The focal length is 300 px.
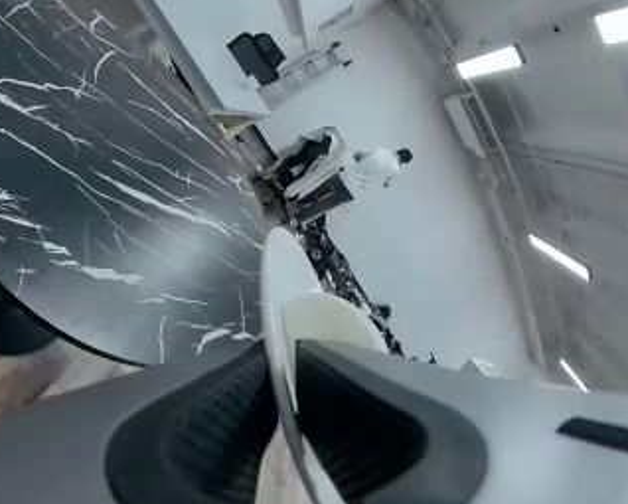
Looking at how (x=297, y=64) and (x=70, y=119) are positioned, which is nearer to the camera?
(x=70, y=119)

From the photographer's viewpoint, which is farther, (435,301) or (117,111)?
(435,301)

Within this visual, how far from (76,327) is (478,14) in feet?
13.507

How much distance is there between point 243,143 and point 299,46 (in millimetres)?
1640

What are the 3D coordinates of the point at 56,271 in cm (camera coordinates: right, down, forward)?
(-24.5, 2.9, 22.9)

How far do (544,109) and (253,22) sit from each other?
3361 millimetres

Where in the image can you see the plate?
[283, 315]

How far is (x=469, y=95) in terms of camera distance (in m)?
3.431

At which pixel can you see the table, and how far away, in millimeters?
(79, 184), 292 millimeters

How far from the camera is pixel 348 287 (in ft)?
13.806

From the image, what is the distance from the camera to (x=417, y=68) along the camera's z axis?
380.9 cm

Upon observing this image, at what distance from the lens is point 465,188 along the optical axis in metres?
4.486

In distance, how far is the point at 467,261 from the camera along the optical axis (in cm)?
493.8

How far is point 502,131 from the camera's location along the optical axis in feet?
12.307

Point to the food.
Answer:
(336, 323)

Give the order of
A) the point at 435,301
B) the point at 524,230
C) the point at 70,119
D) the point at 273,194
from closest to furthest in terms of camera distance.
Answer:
the point at 70,119, the point at 273,194, the point at 524,230, the point at 435,301

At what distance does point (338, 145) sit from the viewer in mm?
2687

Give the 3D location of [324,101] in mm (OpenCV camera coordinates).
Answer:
(191, -2182, 3996)

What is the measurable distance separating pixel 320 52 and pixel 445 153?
243.0 centimetres

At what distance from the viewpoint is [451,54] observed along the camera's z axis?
322.1 cm
